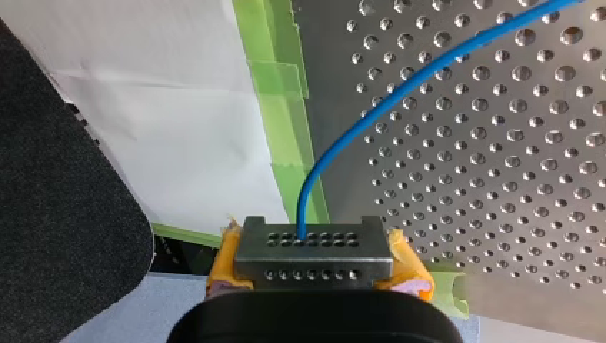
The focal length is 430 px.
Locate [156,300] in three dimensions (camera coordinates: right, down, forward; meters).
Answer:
(-0.178, 0.141, 0.518)

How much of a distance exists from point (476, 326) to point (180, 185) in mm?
324

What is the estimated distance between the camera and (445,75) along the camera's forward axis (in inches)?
9.87

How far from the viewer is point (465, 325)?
1.362ft

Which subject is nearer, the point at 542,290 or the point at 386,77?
the point at 386,77

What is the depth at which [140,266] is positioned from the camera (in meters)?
0.496

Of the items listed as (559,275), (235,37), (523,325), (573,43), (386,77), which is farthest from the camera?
(523,325)

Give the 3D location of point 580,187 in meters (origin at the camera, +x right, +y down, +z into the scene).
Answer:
(0.168, 0.003, 0.263)

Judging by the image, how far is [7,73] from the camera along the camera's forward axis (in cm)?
42.4

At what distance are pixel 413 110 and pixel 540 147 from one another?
0.076m

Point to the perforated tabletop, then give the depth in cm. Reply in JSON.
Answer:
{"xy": [515, 165], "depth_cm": 27.0}

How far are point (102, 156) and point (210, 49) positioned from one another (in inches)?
9.85

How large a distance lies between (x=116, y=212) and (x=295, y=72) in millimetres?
312

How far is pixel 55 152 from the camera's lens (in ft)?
1.535

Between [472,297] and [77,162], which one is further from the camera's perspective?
[77,162]

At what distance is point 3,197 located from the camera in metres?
0.443

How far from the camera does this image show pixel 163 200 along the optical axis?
0.486 metres

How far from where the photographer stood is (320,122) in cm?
30.8

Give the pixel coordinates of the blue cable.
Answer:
(400, 93)
